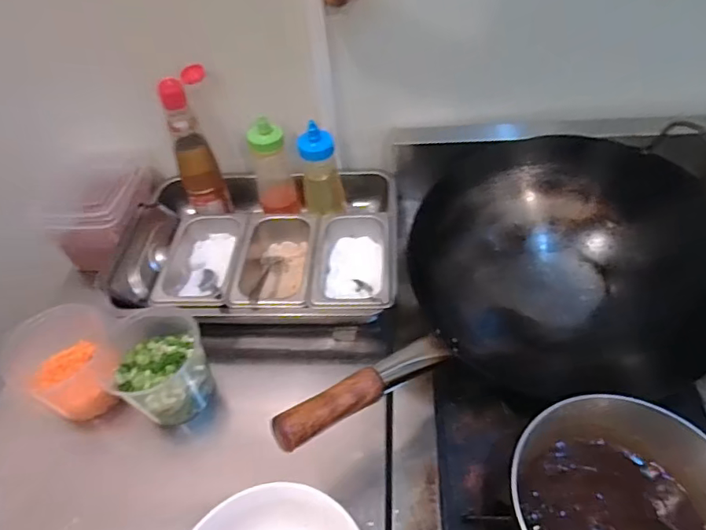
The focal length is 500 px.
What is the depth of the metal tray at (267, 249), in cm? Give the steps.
Edge pixels: (113, 262), (396, 262)
True size ≈ 41.4 cm
Size in pixels = 396 − 113 = 283 px
Distance from the camera = focal length × true size ÷ size in pixels = 500 × 41.4 ÷ 283 = 73.1 cm
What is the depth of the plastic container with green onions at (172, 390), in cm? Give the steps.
Edge pixels: (164, 307), (164, 426)
True size ≈ 14.7 cm
Size in pixels = 426 − 307 = 119 px
Distance from the camera = focal length × true size ÷ size in pixels = 500 × 14.7 ÷ 119 = 61.8 cm
